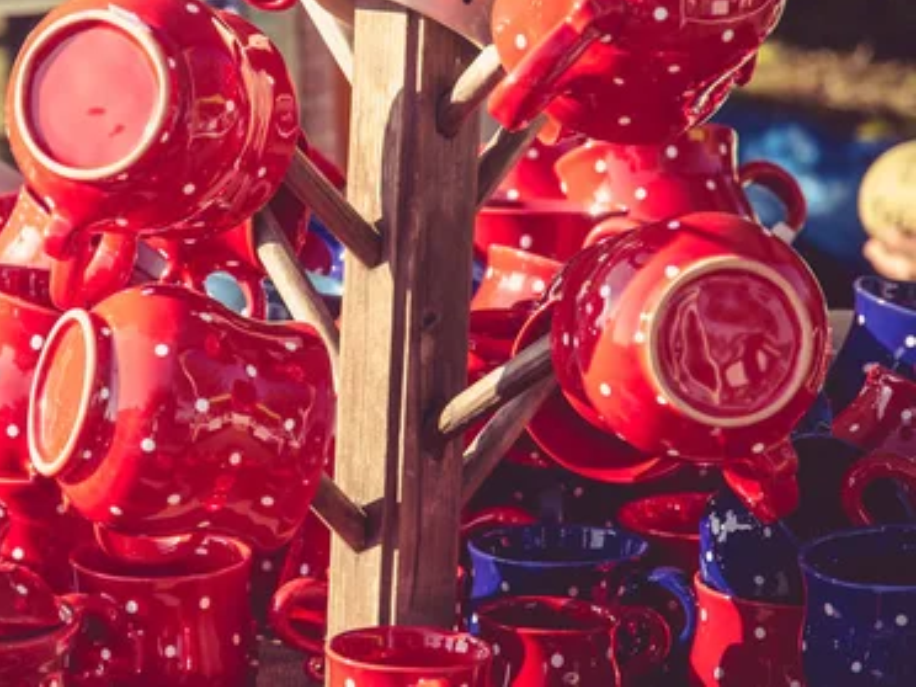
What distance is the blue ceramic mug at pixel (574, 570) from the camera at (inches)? About 53.6 in from the camera.
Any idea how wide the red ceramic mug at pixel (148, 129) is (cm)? About 9.9 cm across.
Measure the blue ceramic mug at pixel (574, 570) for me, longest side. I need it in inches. I'd guess 3.5 in.
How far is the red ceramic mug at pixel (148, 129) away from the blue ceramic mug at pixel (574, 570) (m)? Looks like 0.279 m.
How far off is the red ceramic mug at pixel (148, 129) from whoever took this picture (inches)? It's 47.5 in away.
